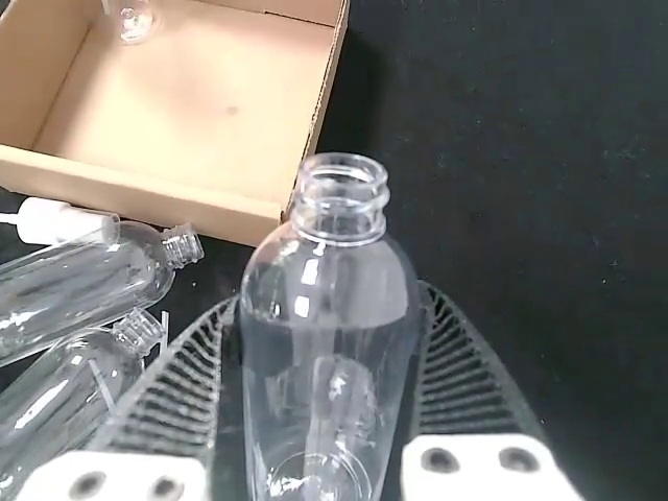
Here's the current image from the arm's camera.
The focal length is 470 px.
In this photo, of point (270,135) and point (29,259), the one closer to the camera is point (29,259).
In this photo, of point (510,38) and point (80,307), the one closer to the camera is point (80,307).
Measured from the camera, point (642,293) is 23 centimetres away.
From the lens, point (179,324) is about 23 centimetres away.
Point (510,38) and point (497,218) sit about 12 centimetres from each other.
